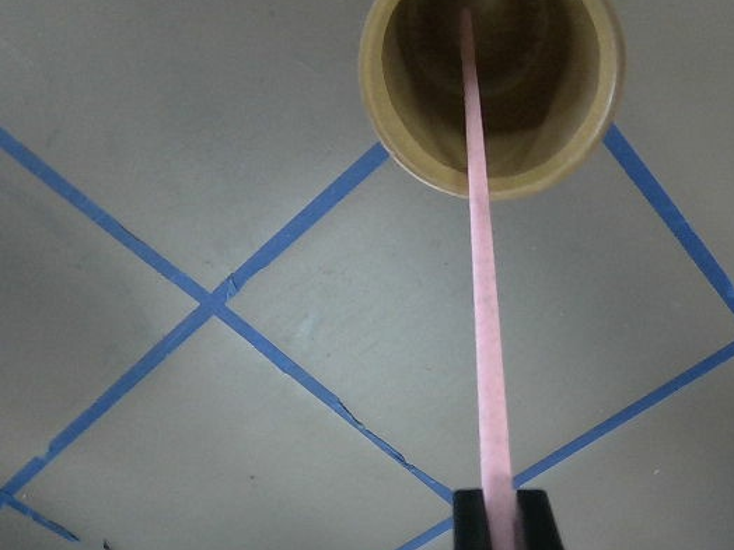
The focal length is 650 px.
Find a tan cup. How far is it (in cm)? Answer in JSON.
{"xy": [549, 37], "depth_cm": 29.6}
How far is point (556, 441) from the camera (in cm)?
44.7
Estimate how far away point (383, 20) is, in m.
0.199
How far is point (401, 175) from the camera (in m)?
0.349
